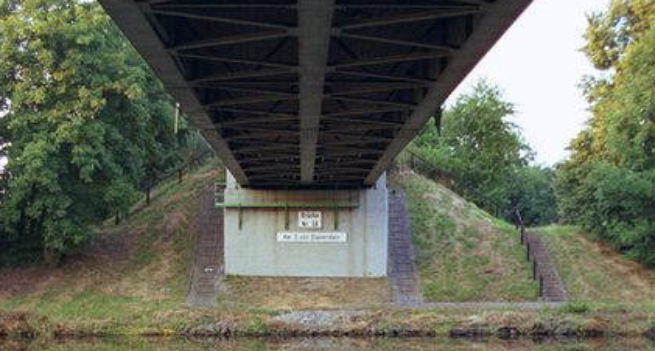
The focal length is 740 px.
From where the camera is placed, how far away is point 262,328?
22.6 metres

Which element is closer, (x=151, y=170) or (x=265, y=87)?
(x=265, y=87)

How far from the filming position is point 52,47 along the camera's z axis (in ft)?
88.1

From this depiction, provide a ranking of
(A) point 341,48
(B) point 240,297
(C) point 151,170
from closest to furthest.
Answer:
1. (A) point 341,48
2. (B) point 240,297
3. (C) point 151,170

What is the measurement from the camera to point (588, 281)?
27972 mm

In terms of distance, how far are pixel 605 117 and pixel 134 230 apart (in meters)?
20.3

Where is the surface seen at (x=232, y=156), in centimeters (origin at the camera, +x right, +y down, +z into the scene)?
(-263, -50, 2051)

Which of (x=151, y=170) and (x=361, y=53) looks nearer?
(x=361, y=53)

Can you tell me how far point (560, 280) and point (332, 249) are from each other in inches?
347

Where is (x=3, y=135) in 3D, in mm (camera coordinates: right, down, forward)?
(-12371, -1463, 28309)

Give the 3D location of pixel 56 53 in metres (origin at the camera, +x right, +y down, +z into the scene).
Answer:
(-9.75, -4.32, 27.02)

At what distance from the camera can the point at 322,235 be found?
28511 millimetres

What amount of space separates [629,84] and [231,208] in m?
16.5

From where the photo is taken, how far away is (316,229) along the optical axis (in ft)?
93.8

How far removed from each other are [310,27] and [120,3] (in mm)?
2325

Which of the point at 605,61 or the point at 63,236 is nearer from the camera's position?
the point at 63,236

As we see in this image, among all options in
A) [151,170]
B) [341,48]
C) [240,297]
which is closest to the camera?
[341,48]

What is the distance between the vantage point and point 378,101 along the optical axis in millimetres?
14998

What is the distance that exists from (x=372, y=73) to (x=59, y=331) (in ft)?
49.5

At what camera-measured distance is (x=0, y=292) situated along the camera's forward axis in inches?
1042

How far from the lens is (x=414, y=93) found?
14.3m

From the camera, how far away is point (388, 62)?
1243 centimetres

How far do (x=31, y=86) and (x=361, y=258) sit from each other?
537 inches
